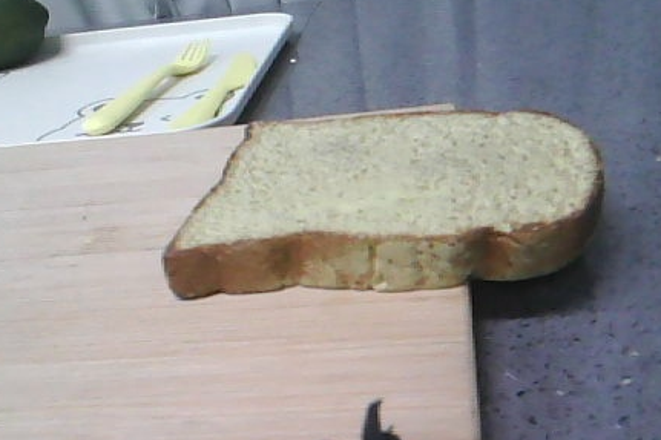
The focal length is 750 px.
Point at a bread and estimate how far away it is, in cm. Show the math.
Position in the image: (431, 200)
Endpoints: (194, 209), (602, 194)
Size in pixels = √((602 - 194)² + (209 - 194)²) = 408 px
Actual size ≈ 14.0 cm
Depth = focal length · actual size / size in pixels = 750 · 14.0 / 408 = 25.7 cm
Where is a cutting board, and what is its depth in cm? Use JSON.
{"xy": [36, 368], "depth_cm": 23.1}
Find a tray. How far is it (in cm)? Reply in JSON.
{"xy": [36, 101], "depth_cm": 52.5}
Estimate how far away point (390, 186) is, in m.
0.268
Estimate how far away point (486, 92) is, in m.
0.437
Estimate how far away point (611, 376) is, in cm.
21.8
